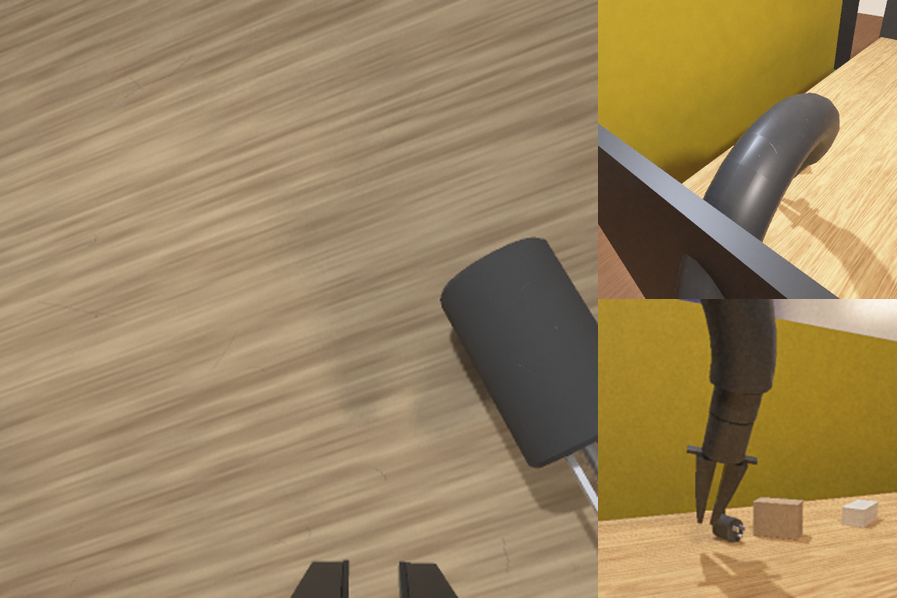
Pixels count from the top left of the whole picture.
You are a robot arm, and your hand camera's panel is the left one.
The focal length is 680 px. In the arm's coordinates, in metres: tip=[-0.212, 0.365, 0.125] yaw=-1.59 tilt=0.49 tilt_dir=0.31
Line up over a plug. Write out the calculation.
Plug: at (546, 363)
Spot straight below the gripper: (396, 549)
Error right in the picture ≈ 0.037 m
Error up in the picture ≈ 0.044 m
Picture right, in the arm's axes = (cos(yaw), sin(yaw)) = (cos(-1.59), sin(-1.59)) = (-0.019, -1.000)
Picture up, in the arm's axes = (-sin(yaw), cos(yaw)) = (1.000, -0.019)
Move = error right × picture right + error up × picture up = 0.037 × (-0.019, -1.000) + 0.044 × (1.000, -0.019) = (0.043, -0.038) m
Goal = tip + move = (-0.212, 0.365) + (0.043, -0.038) = (-0.169, 0.327) m
Length of the move = √(0.043² + (-0.038)²) = 0.057 m
Lined up before the move (within 0.02 m)? 0.057 ≥ 0.02, so no
